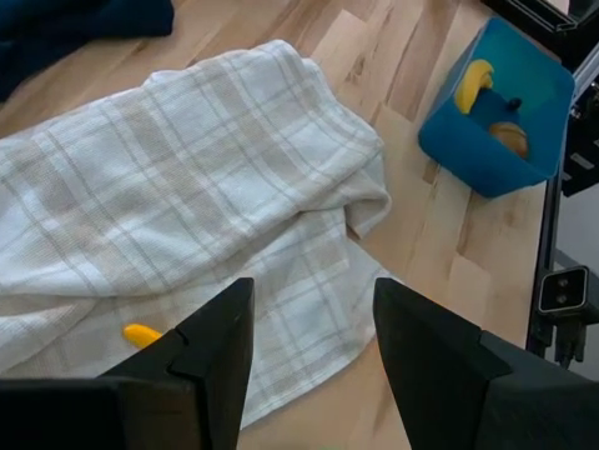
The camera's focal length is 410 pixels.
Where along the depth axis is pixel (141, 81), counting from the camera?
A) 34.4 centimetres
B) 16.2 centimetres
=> A) 34.4 centimetres
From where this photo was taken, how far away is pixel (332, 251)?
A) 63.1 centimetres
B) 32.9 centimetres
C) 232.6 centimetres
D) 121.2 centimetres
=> B) 32.9 centimetres
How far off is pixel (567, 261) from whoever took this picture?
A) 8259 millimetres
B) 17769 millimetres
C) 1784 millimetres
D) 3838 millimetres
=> C) 1784 millimetres
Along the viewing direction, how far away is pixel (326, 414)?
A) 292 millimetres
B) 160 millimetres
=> A) 292 millimetres
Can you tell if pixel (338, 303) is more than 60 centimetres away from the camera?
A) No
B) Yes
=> A) No
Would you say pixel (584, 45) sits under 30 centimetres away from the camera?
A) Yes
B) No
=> B) No
